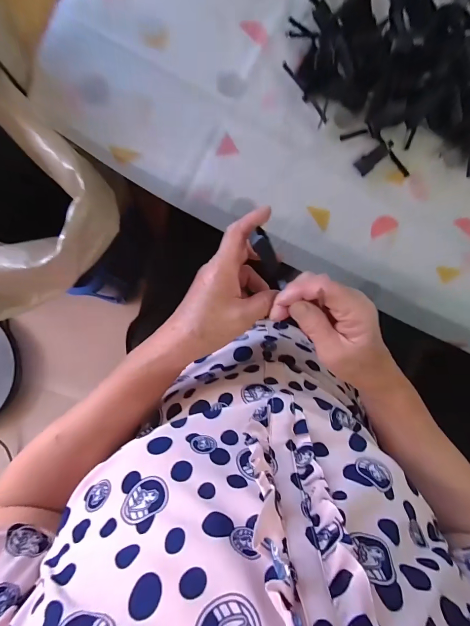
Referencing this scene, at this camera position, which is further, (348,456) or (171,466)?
(348,456)

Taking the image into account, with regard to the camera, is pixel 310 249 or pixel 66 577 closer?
pixel 66 577

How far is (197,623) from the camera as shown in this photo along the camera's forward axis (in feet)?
0.464

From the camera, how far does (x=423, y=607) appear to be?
167 mm

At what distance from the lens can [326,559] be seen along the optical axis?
0.167 m

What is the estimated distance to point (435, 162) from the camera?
36.6 cm

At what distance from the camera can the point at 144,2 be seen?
0.339 metres

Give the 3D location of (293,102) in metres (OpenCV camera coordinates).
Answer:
(0.067, -0.244, 0.351)

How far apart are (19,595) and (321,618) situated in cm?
18.3

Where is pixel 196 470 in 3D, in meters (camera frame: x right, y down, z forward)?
(-0.028, 0.114, 0.219)

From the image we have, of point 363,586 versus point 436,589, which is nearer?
point 363,586

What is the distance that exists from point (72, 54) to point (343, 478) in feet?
1.573

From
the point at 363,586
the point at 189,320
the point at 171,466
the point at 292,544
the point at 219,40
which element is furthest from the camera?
the point at 219,40

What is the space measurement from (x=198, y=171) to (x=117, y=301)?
2.062 ft

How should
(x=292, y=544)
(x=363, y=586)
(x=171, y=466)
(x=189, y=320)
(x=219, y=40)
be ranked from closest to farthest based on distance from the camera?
(x=363, y=586) < (x=292, y=544) < (x=171, y=466) < (x=189, y=320) < (x=219, y=40)

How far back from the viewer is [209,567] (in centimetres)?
16.2

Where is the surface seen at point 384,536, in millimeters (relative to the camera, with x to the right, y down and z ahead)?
(97, 145, 197)

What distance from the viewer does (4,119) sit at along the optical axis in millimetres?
302

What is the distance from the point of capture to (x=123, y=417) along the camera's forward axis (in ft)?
0.900

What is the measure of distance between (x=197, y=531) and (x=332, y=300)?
0.182 metres

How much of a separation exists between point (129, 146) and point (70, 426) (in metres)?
0.291

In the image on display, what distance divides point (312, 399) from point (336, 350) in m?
0.064

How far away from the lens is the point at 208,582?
0.511ft
